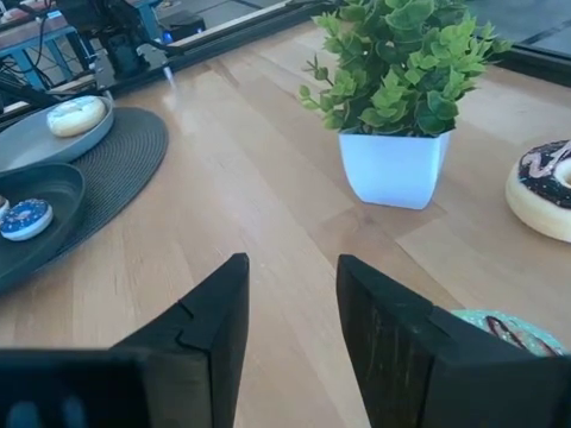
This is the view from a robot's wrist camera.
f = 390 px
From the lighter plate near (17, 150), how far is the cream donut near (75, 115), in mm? 99 mm
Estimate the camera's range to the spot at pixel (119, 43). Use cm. 60.1 cm
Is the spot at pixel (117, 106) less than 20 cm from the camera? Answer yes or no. No
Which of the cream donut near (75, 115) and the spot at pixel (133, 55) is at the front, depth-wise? The cream donut near (75, 115)
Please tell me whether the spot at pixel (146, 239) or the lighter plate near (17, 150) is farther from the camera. The lighter plate near (17, 150)
